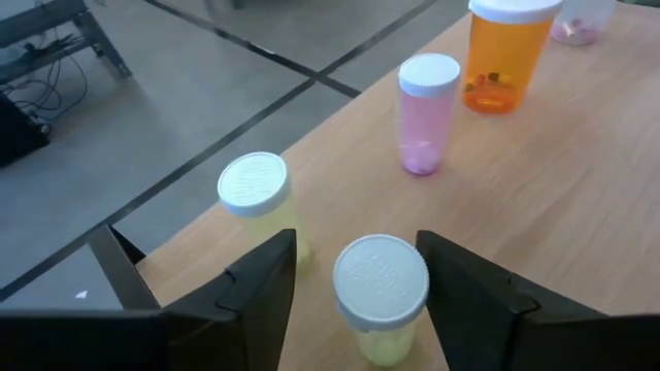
Horizontally in the image, is the wide orange bottle at 506,48 on the left or the right of the yellowish bottle at 381,297?
Right
Is the gripper to the right of the pink bottle at 426,111? True or false?
False
For the wide orange bottle at 506,48 to reach the yellowish bottle at 381,297, which vertical direction in the image does it need to move?
Down
vertically in the picture, does the yellowish bottle at 381,297 go down or up to reach the pink bottle at 426,111?
Up
The wide orange bottle at 506,48 is staying where it is; to get the yellowish bottle at 381,297 there, must it go farther from the camera or closer to it?
Farther
With the camera as the reference point, is the pink bottle at 426,111 closer or farther than the yellowish bottle at 381,297?
Farther
